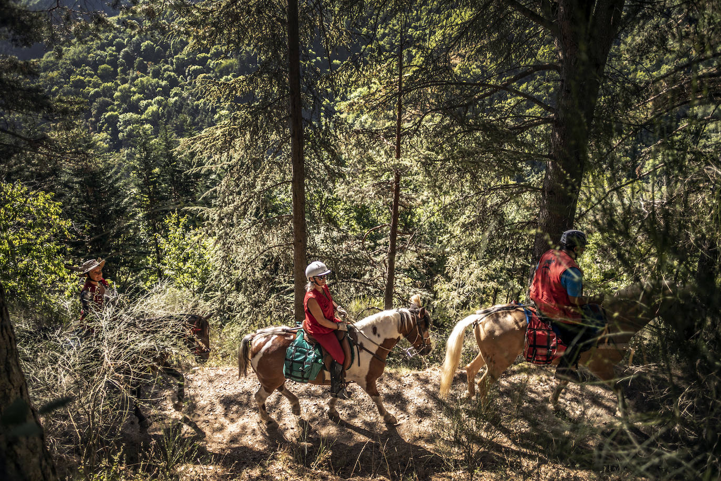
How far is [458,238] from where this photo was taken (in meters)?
7.59

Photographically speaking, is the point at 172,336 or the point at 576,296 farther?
the point at 172,336

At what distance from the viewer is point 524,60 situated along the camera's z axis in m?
8.01

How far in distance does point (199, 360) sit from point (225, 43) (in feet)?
20.4

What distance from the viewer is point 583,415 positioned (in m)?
2.98

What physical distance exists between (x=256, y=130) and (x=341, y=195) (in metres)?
2.88

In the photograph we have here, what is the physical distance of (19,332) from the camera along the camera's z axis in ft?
17.2

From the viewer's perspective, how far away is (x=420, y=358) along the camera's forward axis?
9008 mm

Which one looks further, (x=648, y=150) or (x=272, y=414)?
(x=272, y=414)

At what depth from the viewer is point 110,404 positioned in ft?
15.8

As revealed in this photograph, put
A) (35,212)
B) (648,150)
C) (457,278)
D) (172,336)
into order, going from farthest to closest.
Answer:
(35,212)
(457,278)
(172,336)
(648,150)

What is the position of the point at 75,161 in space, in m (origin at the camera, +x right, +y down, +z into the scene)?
(-6.53, -1.81, 8.83)

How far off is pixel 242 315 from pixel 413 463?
6.63 meters

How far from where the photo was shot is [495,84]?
6.98m

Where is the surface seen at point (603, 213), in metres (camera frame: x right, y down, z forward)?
(1.46, -0.16, 2.31)

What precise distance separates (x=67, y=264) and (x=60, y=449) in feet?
41.0

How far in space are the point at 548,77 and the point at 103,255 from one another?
1740 centimetres

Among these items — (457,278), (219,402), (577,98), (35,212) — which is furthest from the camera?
(35,212)

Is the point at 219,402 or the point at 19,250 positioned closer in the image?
the point at 219,402

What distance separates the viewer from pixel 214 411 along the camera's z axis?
21.1 feet

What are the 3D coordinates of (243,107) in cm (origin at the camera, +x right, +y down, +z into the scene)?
(-262, -297, 859)

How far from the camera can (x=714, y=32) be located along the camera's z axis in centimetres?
268

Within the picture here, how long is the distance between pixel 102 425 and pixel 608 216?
5401 mm
